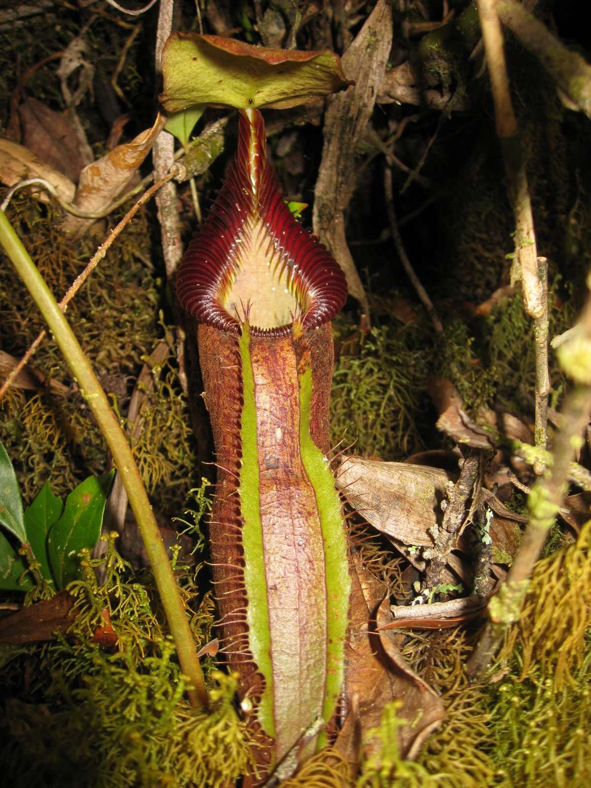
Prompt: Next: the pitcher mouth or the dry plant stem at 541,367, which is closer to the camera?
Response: the dry plant stem

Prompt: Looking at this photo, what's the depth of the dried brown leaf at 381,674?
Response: 22.6 cm

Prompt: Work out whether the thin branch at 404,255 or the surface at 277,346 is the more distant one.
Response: the thin branch at 404,255

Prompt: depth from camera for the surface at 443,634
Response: 23.7 cm

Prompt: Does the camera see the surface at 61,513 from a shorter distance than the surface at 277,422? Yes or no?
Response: no

